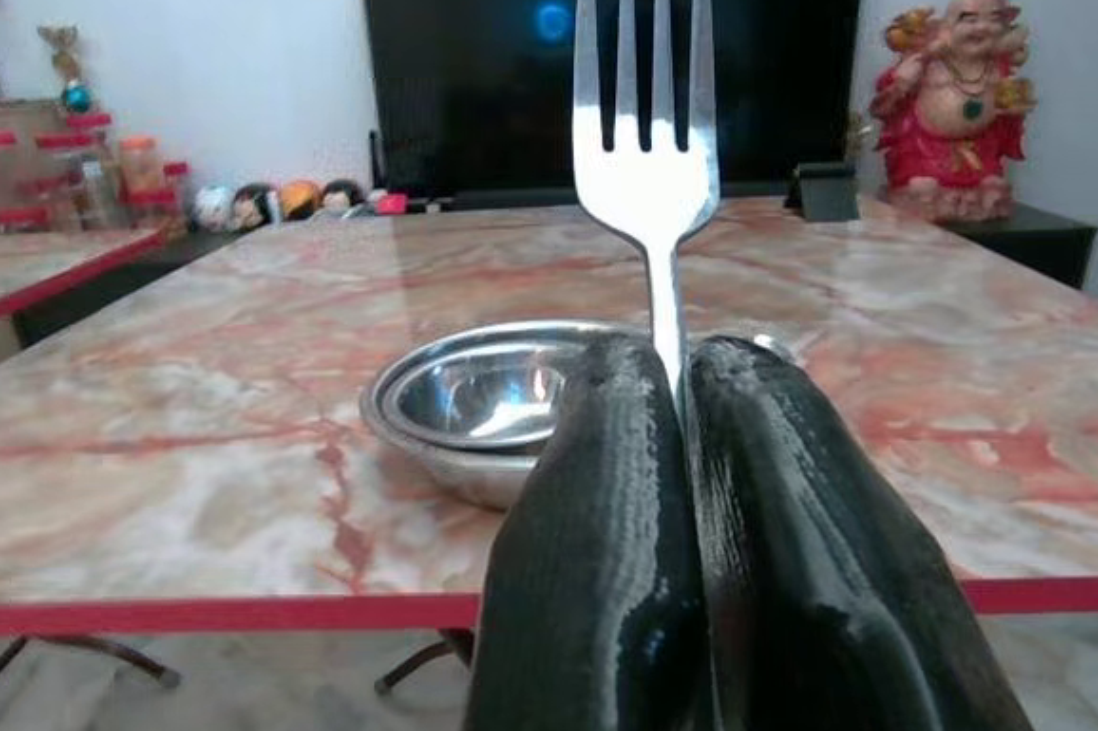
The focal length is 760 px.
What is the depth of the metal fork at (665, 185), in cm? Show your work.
True size ≈ 2.1 cm
Edges: (578, 189), (719, 183)
Size in the image = √((719 − 578)² + (189 − 183)²) = 141 px
Distance from the camera = focal length × true size ÷ size in the image = 760 × 2.1 ÷ 141 = 11.3 cm
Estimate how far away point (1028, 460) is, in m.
0.368
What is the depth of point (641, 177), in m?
0.115
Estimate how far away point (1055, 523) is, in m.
0.318
